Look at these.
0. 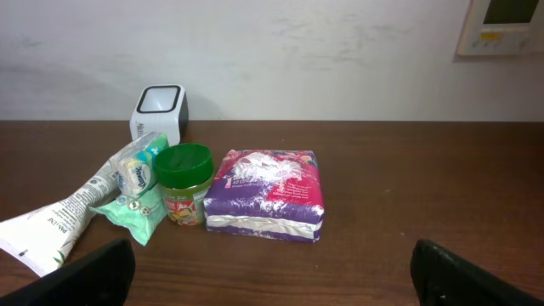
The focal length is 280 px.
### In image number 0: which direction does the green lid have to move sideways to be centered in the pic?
right

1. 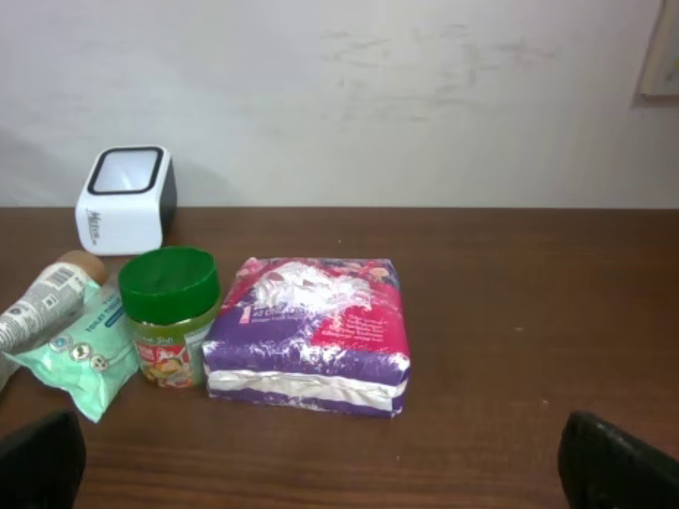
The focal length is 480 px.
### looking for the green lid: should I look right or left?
left

